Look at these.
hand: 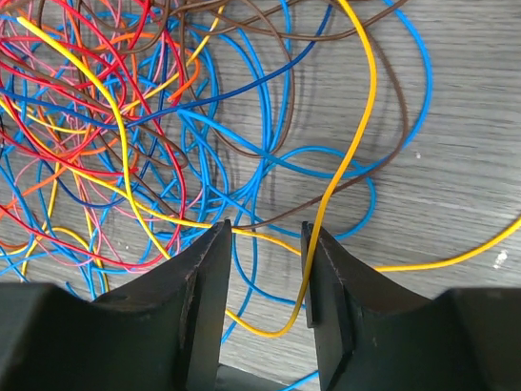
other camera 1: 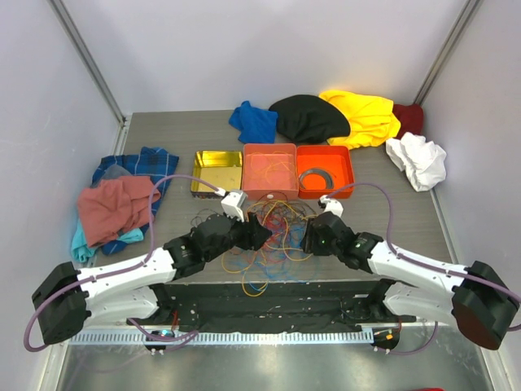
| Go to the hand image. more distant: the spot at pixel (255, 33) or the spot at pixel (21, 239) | The spot at pixel (21, 239). |
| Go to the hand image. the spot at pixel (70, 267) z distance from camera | 247 millimeters. |
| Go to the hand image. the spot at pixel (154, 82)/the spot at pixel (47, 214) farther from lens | The spot at pixel (47, 214). |
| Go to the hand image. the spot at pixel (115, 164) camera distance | 210 millimeters. |
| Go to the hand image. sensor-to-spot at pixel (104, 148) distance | 203 millimeters. |
